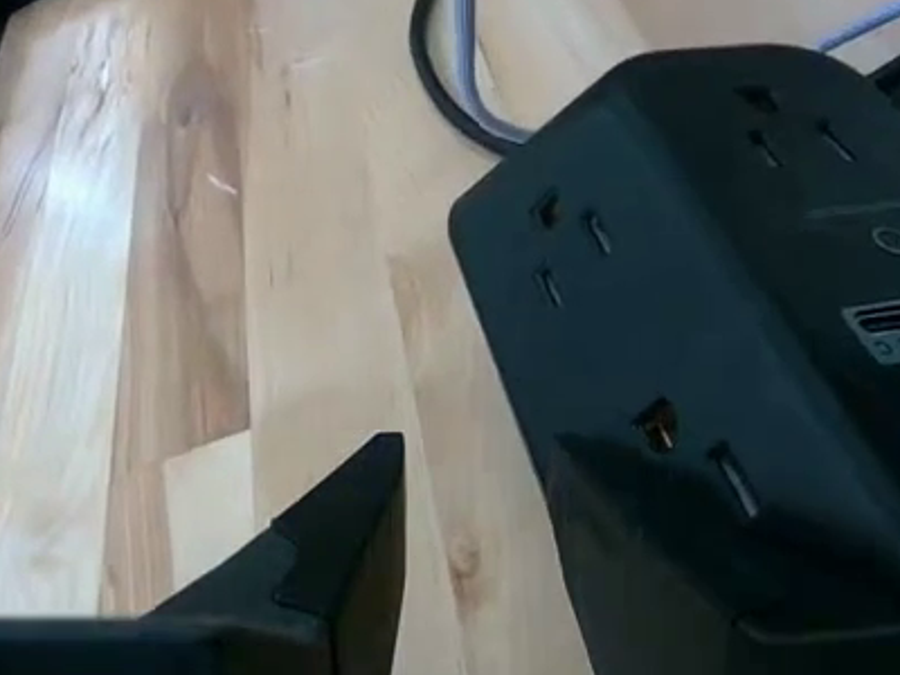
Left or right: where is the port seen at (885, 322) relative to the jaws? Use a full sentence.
Aligning the TCP with the port seen at (885, 322) requires a shift to the right.
